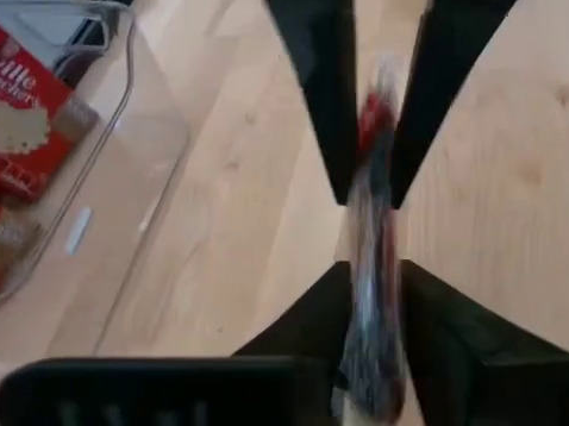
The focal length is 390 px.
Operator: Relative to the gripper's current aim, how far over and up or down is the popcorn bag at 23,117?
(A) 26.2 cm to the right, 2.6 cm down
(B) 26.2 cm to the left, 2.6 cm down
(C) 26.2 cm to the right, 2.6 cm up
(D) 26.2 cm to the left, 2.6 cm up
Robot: D
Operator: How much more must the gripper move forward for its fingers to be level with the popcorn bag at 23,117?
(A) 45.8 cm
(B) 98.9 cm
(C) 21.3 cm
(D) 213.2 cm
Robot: C
